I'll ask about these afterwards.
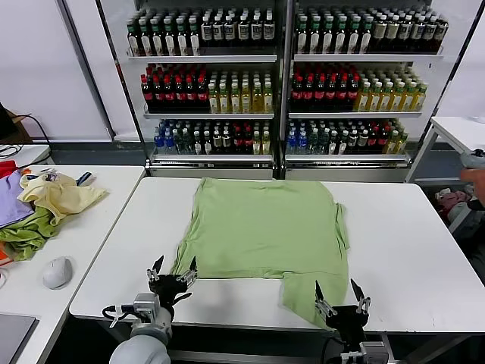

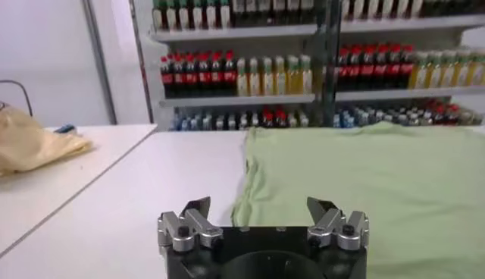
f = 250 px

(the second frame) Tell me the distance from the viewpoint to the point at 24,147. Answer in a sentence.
Seen from the camera, the point at 24,147 lies at a depth of 18.9 in.
